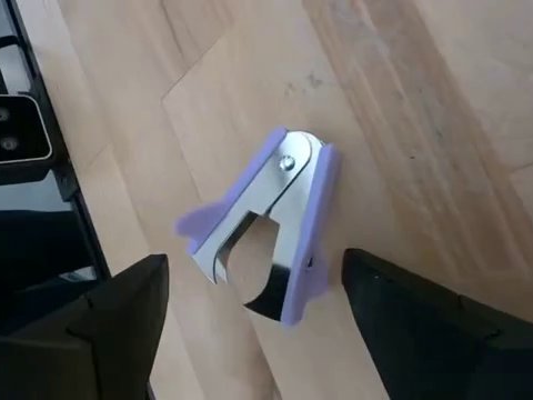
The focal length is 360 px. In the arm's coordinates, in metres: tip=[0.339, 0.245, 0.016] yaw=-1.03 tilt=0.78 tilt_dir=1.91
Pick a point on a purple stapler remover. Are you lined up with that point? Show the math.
Purple stapler remover: pixel (307, 217)
Where the gripper would land if lowered vertically: (283, 252)
Offset right in the picture ≈ 0.014 m
Offset up in the picture ≈ 0.017 m
Picture right, in the arm's axes = (cos(yaw), sin(yaw)) = (cos(-1.03), sin(-1.03)) = (0.515, -0.857)
Picture up, in the arm's axes = (-sin(yaw), cos(yaw)) = (0.857, 0.515)
Move = offset right * picture right + offset up * picture up = 0.014 * (0.515, -0.857) + 0.017 * (0.857, 0.515) = (0.022, -0.003) m
Target = tip + move = (0.339, 0.245) + (0.022, -0.003) = (0.361, 0.242) m
Distance to move = sqrt(0.022^2 + (-0.003)^2) = 0.022 m
Lined up (within 0.02 m)? 0.022 >= 0.02, so no
